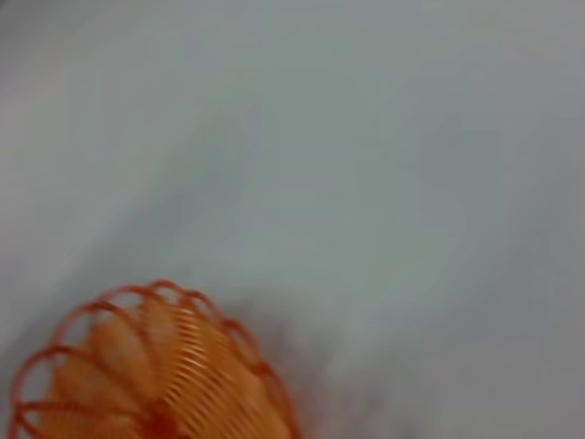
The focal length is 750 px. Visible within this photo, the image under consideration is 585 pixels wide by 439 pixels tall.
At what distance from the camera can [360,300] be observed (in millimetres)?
362

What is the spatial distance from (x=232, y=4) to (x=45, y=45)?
202 mm

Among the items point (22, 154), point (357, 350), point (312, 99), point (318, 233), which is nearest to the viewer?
point (357, 350)

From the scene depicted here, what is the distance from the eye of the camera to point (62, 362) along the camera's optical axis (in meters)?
0.388

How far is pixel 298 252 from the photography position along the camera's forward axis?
1.301 ft

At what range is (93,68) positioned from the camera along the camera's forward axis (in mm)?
597

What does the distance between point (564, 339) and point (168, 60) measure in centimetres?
35.9

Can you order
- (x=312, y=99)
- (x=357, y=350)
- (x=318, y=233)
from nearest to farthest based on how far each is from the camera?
1. (x=357, y=350)
2. (x=318, y=233)
3. (x=312, y=99)

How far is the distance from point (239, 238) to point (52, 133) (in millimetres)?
230

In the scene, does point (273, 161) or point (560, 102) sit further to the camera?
point (273, 161)

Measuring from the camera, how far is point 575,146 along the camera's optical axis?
1.162ft

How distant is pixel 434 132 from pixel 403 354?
125mm

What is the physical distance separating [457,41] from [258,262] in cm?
16.8

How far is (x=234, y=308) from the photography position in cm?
39.6

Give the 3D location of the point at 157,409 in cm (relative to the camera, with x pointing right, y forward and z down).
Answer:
(-6.7, 37.3, 9.4)

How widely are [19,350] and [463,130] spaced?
0.954 feet

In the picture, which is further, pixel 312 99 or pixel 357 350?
pixel 312 99

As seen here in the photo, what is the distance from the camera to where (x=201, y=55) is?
1.764ft

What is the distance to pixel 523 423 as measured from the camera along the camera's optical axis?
29.7 centimetres

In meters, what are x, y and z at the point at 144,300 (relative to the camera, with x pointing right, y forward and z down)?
(-0.076, 0.384, 0.042)

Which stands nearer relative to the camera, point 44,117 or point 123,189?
point 123,189

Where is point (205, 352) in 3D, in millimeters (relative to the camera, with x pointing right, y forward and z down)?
(-42, 367, 65)

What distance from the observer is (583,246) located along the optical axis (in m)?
0.326
